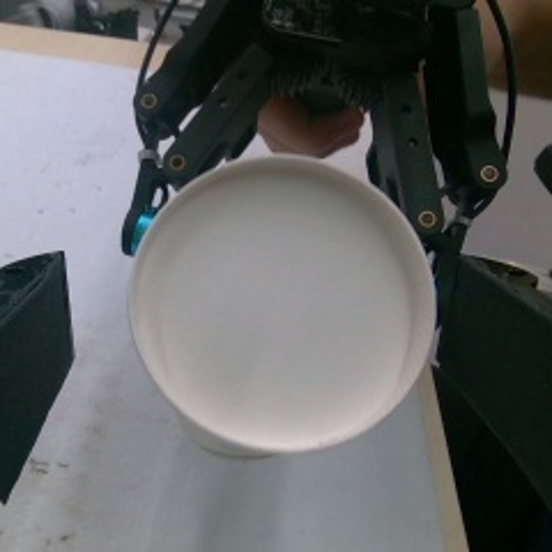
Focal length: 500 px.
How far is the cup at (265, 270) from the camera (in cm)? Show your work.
Actual size ≈ 5.5 cm
Endpoints: (216, 172), (349, 437)
Size in the image = √((349 − 216)² + (437 − 172)²) = 297 px
Depth = focal length × actual size / size in the image = 500 × 5.5 / 297 = 9.3 cm
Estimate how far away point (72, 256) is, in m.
0.287
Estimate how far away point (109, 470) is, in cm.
20.2
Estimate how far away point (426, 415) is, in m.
0.235
